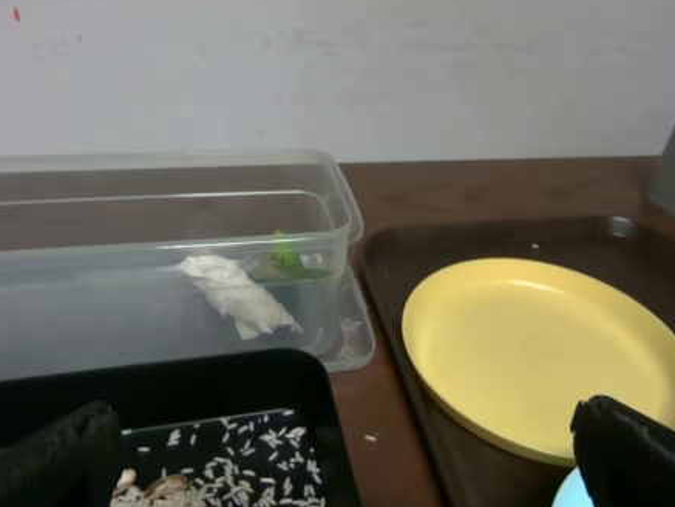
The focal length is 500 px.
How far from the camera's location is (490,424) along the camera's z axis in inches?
11.50

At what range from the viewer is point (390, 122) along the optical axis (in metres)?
0.60

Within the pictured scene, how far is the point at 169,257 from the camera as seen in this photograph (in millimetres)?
265

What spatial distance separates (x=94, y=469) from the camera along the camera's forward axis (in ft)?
0.28

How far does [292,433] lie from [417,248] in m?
0.22

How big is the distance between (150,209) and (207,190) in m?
0.04

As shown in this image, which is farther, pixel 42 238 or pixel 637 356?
pixel 42 238

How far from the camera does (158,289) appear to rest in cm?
27.6

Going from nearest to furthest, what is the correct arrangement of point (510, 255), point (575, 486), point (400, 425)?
point (575, 486)
point (400, 425)
point (510, 255)

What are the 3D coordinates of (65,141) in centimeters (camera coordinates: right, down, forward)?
(-29.9, -12.3, 55.2)

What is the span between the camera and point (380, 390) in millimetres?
315

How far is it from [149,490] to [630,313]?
1.088 ft

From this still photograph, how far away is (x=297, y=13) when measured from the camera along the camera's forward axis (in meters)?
0.52

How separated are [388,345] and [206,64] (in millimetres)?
369

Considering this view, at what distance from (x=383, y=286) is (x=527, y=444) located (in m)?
0.17

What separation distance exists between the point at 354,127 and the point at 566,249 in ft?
0.91

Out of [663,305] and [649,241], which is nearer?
[663,305]

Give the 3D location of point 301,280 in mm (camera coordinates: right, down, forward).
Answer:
(-21, 16, 294)

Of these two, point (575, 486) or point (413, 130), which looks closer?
point (575, 486)

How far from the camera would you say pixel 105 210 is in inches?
14.63

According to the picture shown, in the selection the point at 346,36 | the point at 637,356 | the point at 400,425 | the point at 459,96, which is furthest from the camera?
the point at 459,96

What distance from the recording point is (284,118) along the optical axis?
578mm

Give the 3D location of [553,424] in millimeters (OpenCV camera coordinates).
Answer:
(128, 101, 294)
